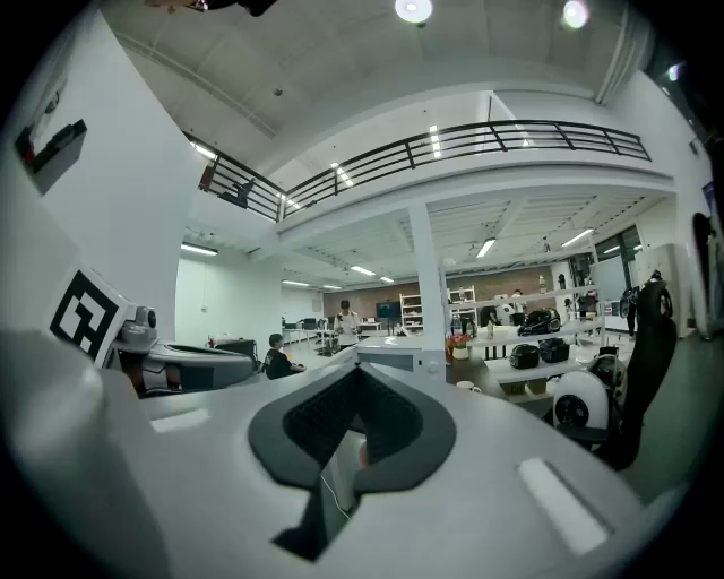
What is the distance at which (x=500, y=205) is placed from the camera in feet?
6.73

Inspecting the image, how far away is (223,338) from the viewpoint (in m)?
2.54

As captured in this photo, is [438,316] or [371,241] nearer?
[438,316]

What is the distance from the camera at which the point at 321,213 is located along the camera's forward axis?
2.28 metres

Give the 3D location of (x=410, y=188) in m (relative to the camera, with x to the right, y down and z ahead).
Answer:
(0.574, -1.164, 1.809)

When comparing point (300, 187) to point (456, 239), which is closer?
point (300, 187)

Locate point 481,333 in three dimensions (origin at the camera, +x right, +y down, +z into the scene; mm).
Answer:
(1442, 553, 1773)

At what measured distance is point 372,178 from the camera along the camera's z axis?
2.32m

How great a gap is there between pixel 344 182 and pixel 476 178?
195.4 centimetres

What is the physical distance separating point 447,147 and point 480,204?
951 mm

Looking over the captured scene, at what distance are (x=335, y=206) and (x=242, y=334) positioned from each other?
316.1 cm

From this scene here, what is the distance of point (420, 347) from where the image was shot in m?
0.69

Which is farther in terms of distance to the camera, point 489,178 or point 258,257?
point 258,257

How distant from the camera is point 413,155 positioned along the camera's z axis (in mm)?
2023

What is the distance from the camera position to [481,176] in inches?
57.12

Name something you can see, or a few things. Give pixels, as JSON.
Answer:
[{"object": "cup", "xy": [464, 386]}, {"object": "microwave", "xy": [396, 356]}]

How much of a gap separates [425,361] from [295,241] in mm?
2578

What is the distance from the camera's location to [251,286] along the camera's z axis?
11.497 ft
